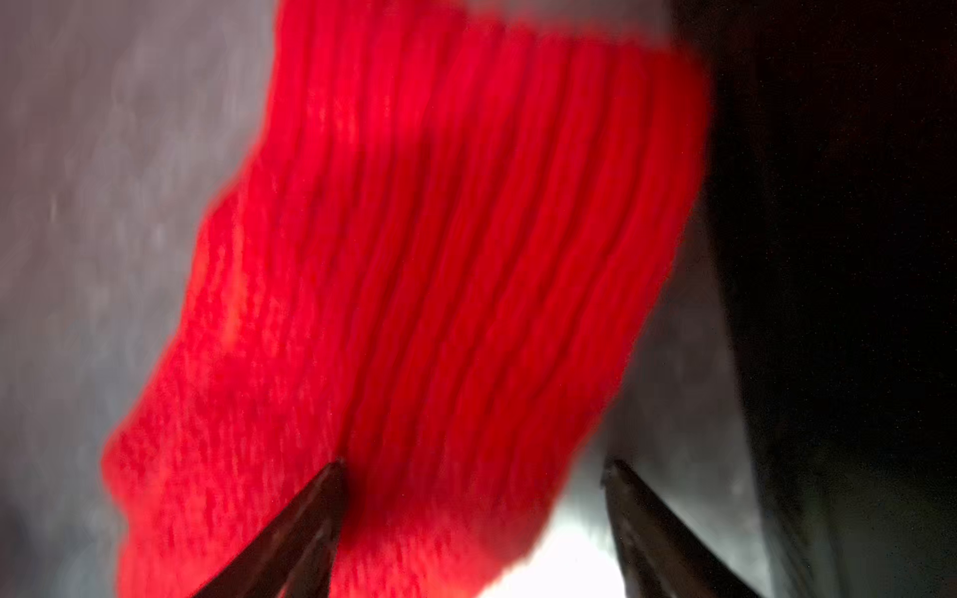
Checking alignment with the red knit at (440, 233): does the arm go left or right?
left
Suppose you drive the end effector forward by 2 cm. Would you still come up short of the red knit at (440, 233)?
yes
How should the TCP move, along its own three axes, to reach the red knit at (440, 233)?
1.0 cm left, 6.0 cm up, 3.1 cm forward
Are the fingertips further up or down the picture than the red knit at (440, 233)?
down
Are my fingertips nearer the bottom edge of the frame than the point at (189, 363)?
yes
